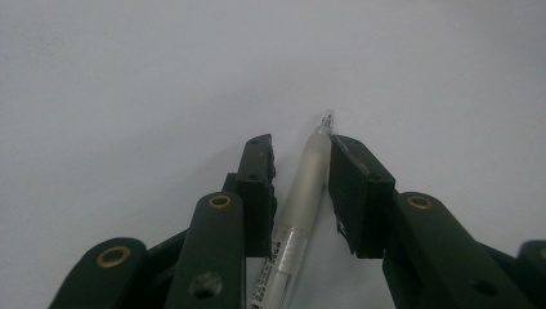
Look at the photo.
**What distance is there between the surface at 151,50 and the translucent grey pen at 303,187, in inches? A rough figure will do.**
4 inches

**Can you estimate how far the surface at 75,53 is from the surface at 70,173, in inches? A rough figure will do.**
3 inches

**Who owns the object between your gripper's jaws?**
I can't tell from the photo who owns it.

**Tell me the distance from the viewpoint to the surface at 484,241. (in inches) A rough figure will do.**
4 inches

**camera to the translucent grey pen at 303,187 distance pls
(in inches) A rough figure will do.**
4 inches

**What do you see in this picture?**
A pale, translucent pen lies on a plain white surface between the two black jaws of my gripper.

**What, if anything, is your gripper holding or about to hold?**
A pen, between the jaws

